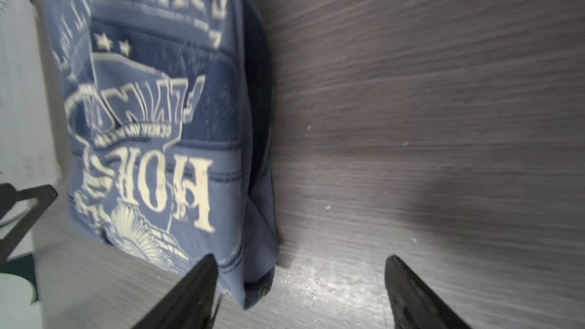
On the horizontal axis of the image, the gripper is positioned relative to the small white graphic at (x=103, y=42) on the right.
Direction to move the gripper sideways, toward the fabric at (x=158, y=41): left.
